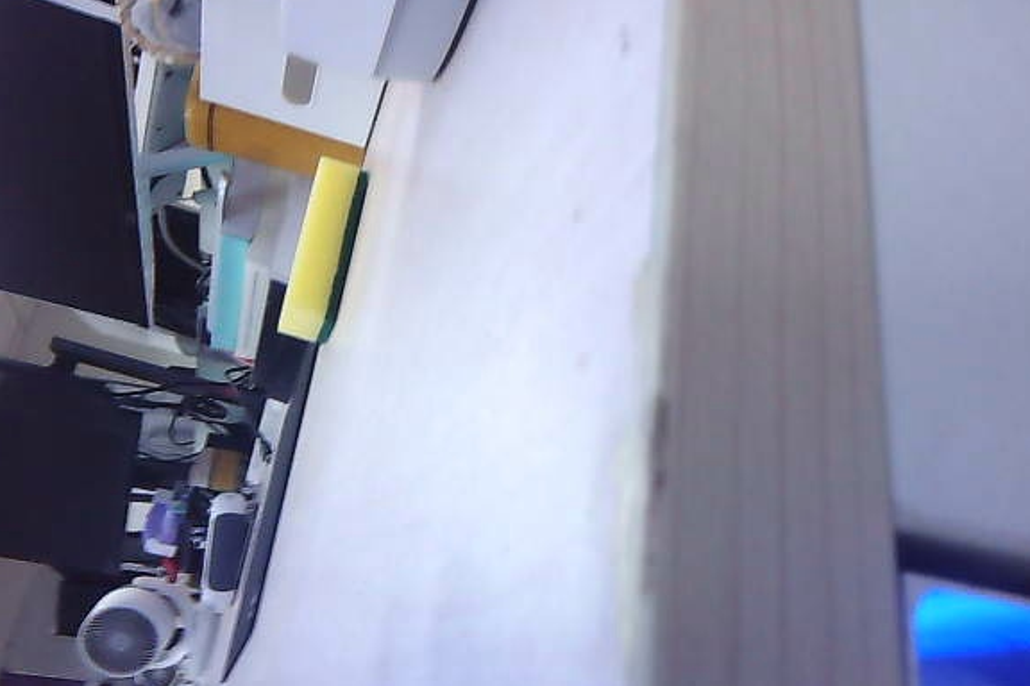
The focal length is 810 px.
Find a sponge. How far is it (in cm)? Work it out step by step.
Location: (333, 211)
Opposite edges: (302, 337), (346, 162)
Apparent size = sqrt((346 - 302)**2 + (337 - 162)**2) = 180 px
Actual size ~ 11.3 cm
Distance from the camera = focal length * actual size / apparent size = 810 * 11.3 / 180 = 50.9 cm
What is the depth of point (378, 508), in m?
0.184
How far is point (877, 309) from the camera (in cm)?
7.2
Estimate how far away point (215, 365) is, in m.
1.441
